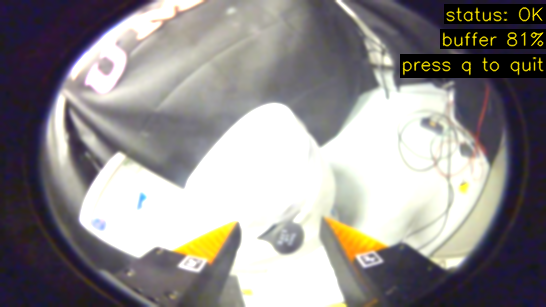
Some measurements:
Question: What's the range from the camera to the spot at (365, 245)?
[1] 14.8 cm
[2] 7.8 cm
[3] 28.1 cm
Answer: [2] 7.8 cm

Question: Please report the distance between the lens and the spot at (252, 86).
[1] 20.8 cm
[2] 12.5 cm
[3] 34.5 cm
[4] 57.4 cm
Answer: [4] 57.4 cm

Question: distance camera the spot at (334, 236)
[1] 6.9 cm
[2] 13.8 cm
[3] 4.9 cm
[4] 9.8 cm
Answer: [4] 9.8 cm

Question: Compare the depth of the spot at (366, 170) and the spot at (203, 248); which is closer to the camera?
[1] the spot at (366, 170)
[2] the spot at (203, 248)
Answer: [2] the spot at (203, 248)

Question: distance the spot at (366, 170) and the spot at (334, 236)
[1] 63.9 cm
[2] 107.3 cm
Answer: [1] 63.9 cm

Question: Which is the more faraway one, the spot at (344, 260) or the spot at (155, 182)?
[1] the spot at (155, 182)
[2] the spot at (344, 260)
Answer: [1] the spot at (155, 182)

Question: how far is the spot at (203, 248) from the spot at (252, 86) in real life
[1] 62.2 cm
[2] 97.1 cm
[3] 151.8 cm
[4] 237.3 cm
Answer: [1] 62.2 cm

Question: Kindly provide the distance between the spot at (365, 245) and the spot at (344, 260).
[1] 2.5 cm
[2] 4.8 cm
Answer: [1] 2.5 cm

